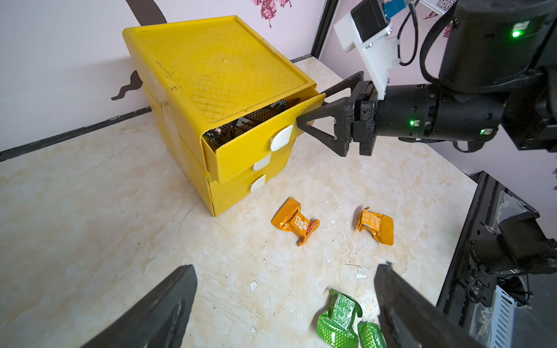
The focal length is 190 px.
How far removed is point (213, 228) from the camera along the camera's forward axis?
1.190ft

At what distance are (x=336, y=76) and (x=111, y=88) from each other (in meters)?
0.701

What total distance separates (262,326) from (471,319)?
401 mm

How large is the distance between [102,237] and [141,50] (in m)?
0.280

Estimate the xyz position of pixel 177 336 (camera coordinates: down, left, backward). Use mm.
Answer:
(69, 45, -84)

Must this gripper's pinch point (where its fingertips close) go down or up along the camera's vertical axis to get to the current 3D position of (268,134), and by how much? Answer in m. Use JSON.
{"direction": "up", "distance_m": 0.089}

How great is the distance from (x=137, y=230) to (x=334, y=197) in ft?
1.298

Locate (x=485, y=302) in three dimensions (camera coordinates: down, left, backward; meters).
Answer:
(0.259, -0.415, -0.396)

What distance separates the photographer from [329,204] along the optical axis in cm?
44.8

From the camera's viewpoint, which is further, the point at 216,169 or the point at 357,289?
the point at 357,289

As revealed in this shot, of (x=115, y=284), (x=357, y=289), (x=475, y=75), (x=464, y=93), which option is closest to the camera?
(x=475, y=75)

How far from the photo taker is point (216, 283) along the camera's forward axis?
0.318 metres

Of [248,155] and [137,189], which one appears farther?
[137,189]

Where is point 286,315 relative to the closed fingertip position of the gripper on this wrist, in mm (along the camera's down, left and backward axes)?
(177, -8, -220)

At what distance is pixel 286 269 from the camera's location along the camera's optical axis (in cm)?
35.3

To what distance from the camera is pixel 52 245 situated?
0.975 ft

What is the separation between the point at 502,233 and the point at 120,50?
84.9cm

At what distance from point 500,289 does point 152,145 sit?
2.651 feet

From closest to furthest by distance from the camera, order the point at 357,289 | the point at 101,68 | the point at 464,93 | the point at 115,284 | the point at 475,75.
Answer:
the point at 475,75 → the point at 464,93 → the point at 115,284 → the point at 357,289 → the point at 101,68

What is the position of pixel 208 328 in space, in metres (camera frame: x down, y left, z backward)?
(0.224, 0.106, -0.287)

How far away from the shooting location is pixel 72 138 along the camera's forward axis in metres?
0.393

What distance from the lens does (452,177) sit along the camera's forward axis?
59.5cm

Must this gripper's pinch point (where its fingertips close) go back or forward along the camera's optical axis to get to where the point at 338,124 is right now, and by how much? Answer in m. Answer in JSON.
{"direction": "forward", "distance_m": 0.135}

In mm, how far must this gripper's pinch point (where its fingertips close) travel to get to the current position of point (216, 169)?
154

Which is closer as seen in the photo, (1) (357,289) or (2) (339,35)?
(2) (339,35)

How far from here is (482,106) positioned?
0.186m

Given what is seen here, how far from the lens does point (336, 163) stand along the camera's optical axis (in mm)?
520
